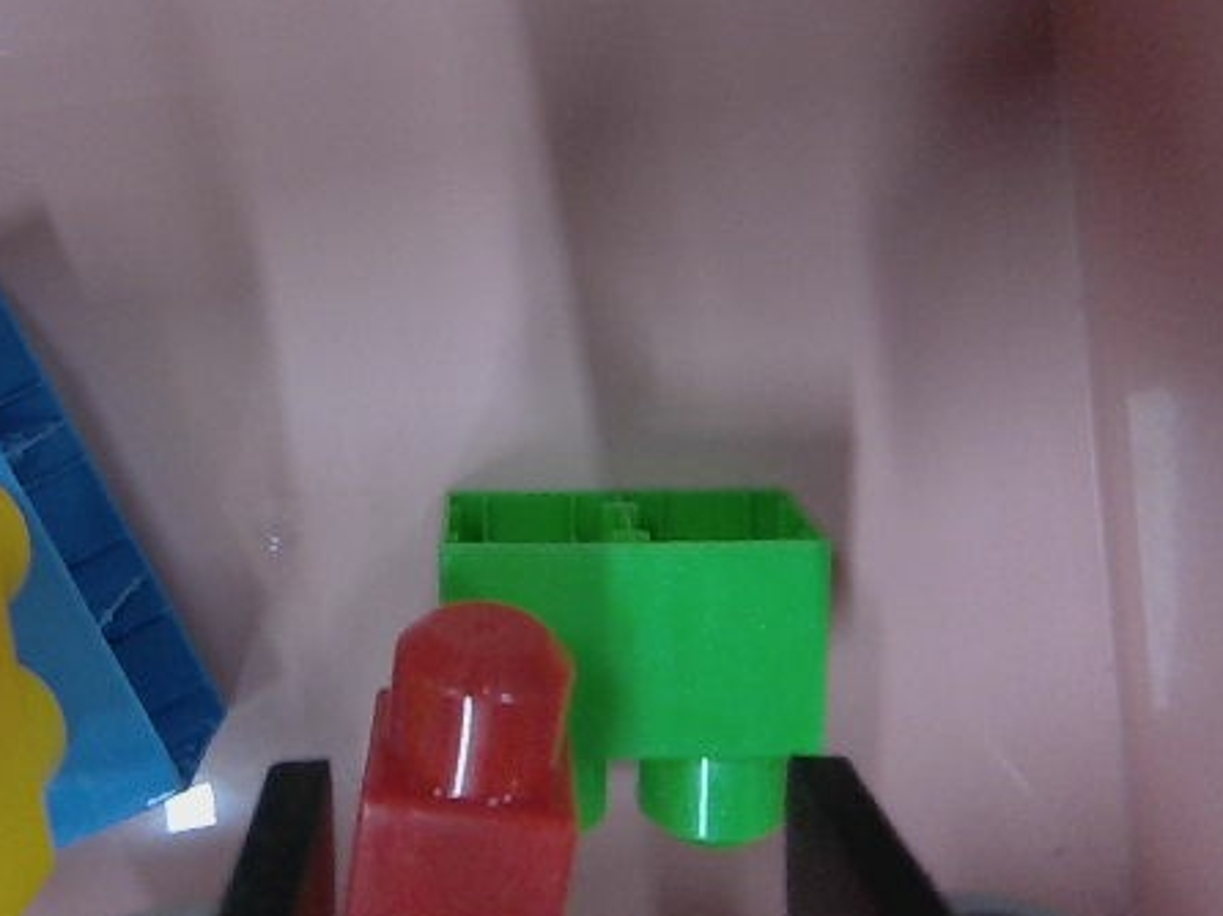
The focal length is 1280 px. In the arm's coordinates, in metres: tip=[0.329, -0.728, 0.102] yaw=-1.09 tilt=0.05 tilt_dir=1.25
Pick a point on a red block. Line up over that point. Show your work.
Red block: at (462, 865)
Spot straight below the gripper: (552, 750)
Offset right in the picture ≈ -0.013 m
Offset up in the picture ≈ -0.015 m
Picture right, in the arm's axes = (cos(yaw), sin(yaw)) = (cos(-1.09), sin(-1.09)) = (0.462, -0.887)
Picture up, in the arm's axes = (-sin(yaw), cos(yaw)) = (0.887, 0.462)
Move = offset right × picture right + offset up × picture up = -0.013 × (0.462, -0.887) + (-0.015) × (0.887, 0.462) = (-0.019, 0.005) m
New position = tip + move = (0.329, -0.728) + (-0.019, 0.005) = (0.310, -0.723) m
Length of the move = √((-0.019)² + 0.005²) = 0.01965 m
Lined up to begin with (within 0.02 m)? 0.01965 < 0.02, so yes
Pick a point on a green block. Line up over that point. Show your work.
Green block: at (686, 599)
Spot straight below the gripper: (552, 750)
Offset right in the picture ≈ 0.024 m
Offset up in the picture ≈ 0.012 m
Picture right, in the arm's axes = (cos(yaw), sin(yaw)) = (cos(-1.09), sin(-1.09)) = (0.462, -0.887)
Picture up, in the arm's axes = (-sin(yaw), cos(yaw)) = (0.887, 0.462)
Move = offset right × picture right + offset up × picture up = 0.024 × (0.462, -0.887) + 0.012 × (0.887, 0.462) = (0.022, -0.016) m
New position = tip + move = (0.329, -0.728) + (0.022, -0.016) = (0.351, -0.744) m
Length of the move = √(0.022² + (-0.016)²) = 0.027 m
Lined up to begin with (within 0.02 m)? 0.027 ≥ 0.02, so no
